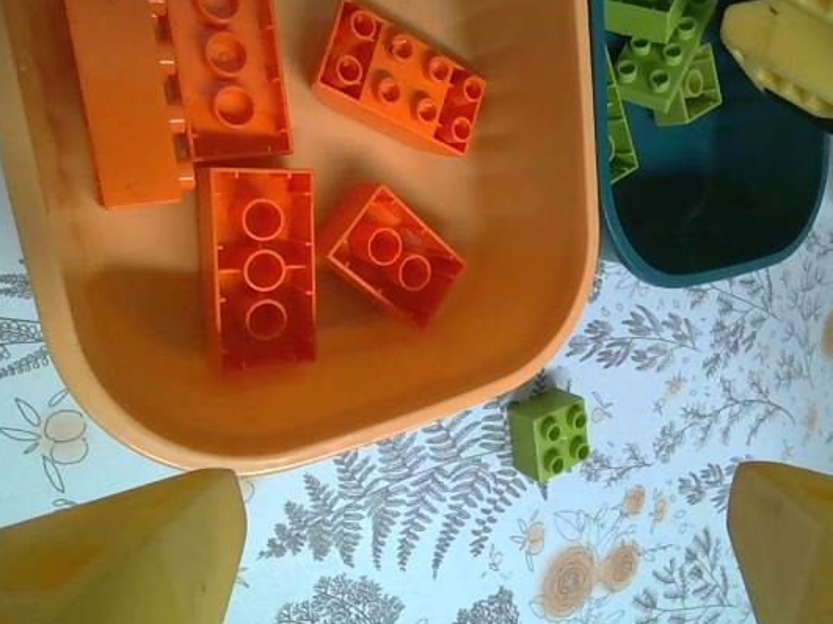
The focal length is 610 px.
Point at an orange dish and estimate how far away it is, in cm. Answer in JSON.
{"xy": [516, 80], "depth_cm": 22.6}
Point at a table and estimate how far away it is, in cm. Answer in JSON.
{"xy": [720, 409], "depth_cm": 38.8}
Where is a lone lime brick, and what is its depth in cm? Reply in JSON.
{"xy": [549, 435], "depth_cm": 27.8}
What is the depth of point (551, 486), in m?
0.308
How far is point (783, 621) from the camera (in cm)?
7.9
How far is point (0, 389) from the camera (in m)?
0.176
